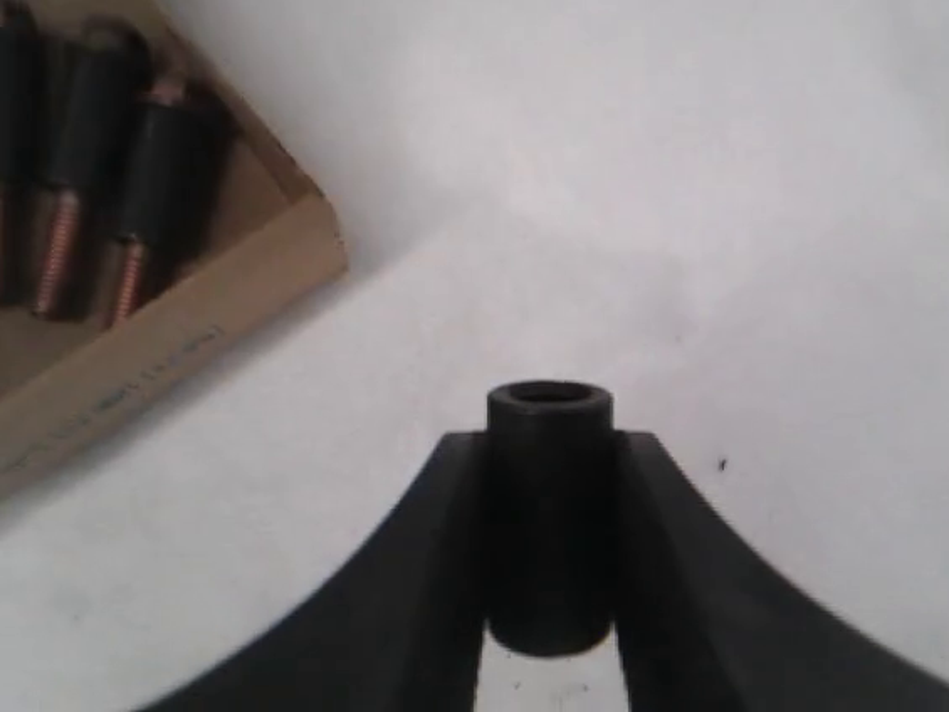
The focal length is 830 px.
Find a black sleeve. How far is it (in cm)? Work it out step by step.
Position in the image: (551, 561)
Endpoints: (543, 657), (555, 382)
Span in pixels = √((555 − 543)² + (657 − 382)²) = 275 px
Physical span ≈ 3.6 cm
Distance from the camera = focal length × physical span / span in pixels = 830 × 3.6 / 275 = 10.9 cm
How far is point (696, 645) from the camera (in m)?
0.07
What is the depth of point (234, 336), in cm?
21.1
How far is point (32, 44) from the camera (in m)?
0.21
